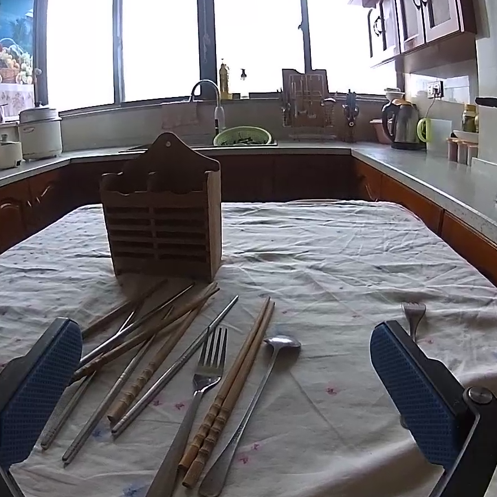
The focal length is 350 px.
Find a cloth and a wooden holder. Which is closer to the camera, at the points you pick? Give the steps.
Cloth: pixel (328, 478), depth ≈ 15.9 cm
Wooden holder: pixel (161, 206), depth ≈ 42.5 cm
Comparison: 15.9 < 42.5
Closer: cloth
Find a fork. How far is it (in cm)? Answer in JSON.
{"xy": [211, 361], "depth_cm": 28.8}
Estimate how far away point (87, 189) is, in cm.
174.2
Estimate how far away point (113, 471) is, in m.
0.172
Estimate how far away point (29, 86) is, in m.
2.222
